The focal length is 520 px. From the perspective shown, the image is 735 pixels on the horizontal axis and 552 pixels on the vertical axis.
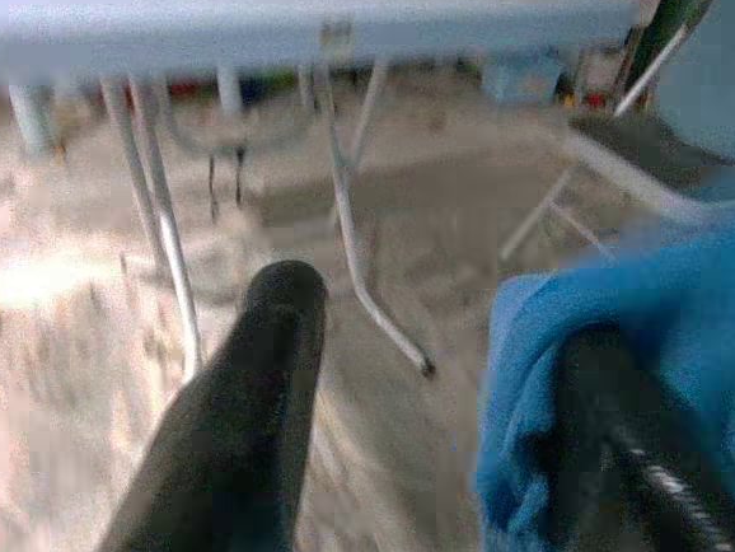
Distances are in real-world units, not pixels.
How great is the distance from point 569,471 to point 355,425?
0.905 m

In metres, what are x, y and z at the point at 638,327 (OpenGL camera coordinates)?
(0.044, -0.008, -0.082)

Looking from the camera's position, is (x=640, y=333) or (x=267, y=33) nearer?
(x=640, y=333)

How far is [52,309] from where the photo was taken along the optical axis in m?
1.112

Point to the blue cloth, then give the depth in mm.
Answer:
(655,332), 82 mm

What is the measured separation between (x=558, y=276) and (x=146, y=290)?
1203 mm

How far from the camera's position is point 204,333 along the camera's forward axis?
3.535 feet

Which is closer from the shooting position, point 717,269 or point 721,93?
point 717,269

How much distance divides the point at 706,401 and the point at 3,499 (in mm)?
1028

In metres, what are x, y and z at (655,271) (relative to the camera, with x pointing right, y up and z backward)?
(0.045, 0.001, -0.079)

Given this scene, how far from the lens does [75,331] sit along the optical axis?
1073mm

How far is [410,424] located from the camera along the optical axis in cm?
94.8

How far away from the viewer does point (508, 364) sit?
0.083 m

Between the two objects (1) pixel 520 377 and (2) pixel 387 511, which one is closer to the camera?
(1) pixel 520 377

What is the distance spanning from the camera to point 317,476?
34.49 inches

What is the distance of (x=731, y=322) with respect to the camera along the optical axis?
0.077 m

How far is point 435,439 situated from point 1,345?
0.864 meters

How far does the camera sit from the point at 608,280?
8.0 centimetres
